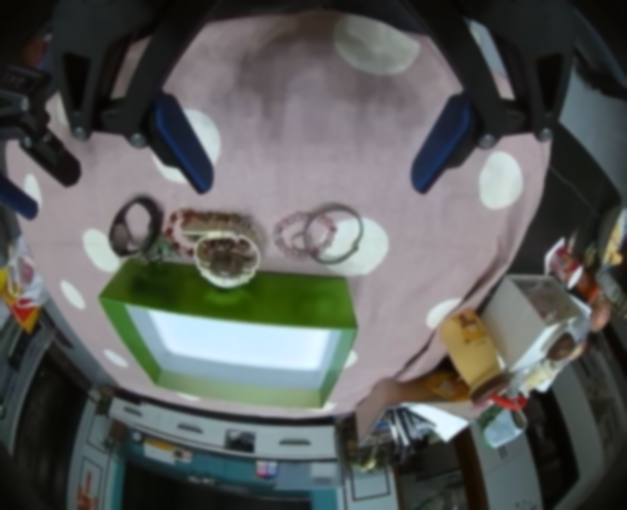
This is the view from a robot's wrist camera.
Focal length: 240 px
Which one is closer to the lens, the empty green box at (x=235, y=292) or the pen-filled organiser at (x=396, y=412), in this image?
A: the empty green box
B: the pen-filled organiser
A
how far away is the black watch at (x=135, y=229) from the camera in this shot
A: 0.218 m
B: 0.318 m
A
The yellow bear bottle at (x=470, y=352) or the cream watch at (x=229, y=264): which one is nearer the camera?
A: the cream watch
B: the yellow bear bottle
A
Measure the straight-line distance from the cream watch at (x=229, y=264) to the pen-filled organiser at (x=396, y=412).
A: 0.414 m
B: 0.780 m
A
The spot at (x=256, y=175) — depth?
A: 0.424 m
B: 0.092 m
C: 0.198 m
C
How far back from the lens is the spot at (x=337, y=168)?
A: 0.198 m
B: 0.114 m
A
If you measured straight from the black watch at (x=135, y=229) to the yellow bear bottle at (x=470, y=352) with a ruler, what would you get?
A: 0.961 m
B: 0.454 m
B
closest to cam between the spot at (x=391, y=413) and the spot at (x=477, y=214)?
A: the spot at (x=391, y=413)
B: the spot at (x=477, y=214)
B
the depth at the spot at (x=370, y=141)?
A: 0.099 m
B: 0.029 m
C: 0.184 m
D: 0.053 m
C
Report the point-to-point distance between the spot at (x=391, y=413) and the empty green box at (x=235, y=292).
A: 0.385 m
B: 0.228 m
A
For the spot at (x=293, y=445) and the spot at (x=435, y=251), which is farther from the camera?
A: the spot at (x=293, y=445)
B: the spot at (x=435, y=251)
A
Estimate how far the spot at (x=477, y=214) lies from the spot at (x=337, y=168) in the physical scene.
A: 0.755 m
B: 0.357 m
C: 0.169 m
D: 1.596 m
C
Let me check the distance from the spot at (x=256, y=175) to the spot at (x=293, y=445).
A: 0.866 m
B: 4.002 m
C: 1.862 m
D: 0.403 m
C
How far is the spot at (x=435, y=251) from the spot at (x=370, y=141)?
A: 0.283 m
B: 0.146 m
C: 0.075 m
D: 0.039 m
B
